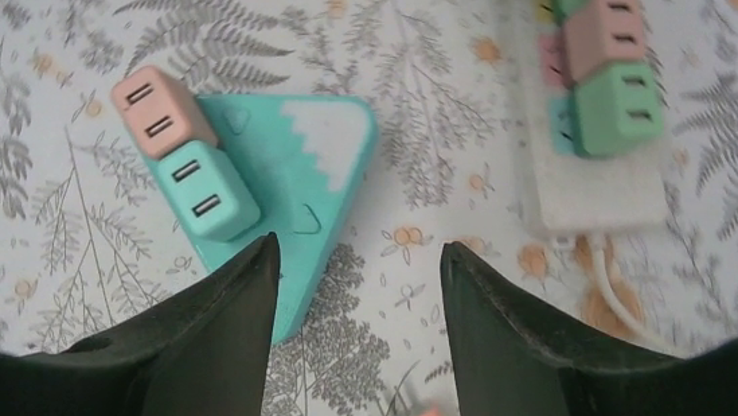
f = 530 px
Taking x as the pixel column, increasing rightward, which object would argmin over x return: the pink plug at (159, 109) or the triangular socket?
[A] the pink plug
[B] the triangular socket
A
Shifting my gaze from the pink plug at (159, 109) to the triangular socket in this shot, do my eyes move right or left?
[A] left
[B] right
B
